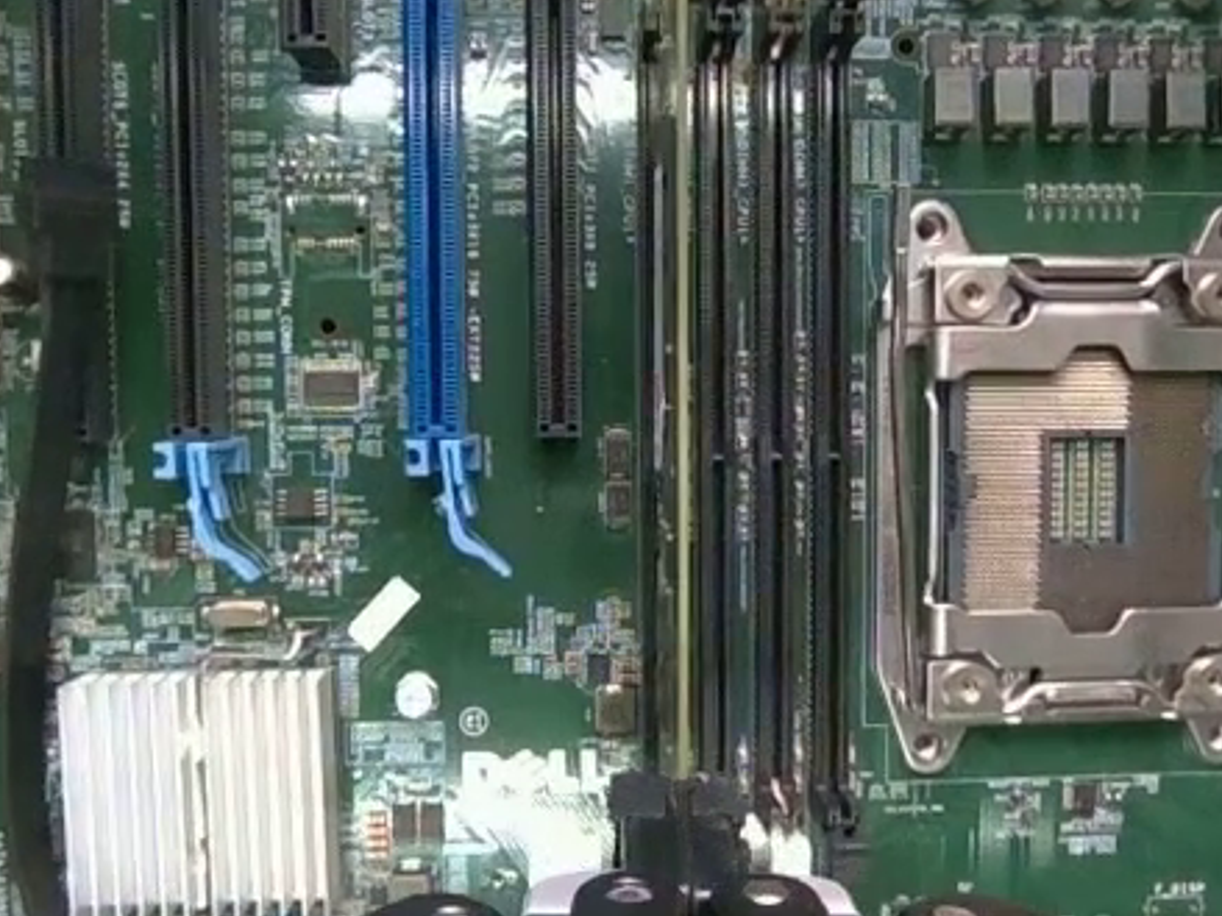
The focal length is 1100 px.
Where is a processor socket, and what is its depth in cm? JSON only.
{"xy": [1081, 410], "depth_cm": 19.7}
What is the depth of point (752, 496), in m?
0.195
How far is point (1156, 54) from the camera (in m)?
0.196
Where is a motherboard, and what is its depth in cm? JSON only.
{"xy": [488, 304], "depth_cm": 19.3}
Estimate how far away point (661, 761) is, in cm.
19.6
